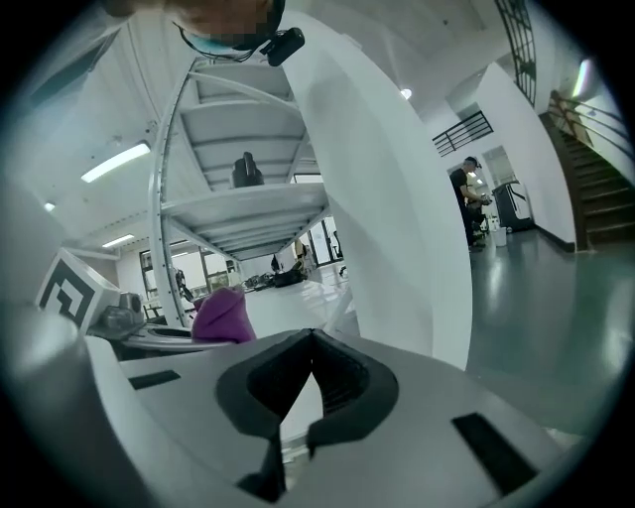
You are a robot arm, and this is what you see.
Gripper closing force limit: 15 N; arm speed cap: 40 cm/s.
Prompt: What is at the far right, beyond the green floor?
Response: a staircase with railings

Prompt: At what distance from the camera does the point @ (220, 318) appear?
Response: The camera depth at the point @ (220, 318) is 12 cm.

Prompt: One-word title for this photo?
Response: Workshop

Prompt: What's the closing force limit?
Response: 15 N

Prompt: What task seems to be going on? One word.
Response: Unclear

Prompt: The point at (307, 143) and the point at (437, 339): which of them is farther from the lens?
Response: Comparing how far the point at (307, 143) and the point at (437, 339) are from the camera, the farther is the point at (307, 143).

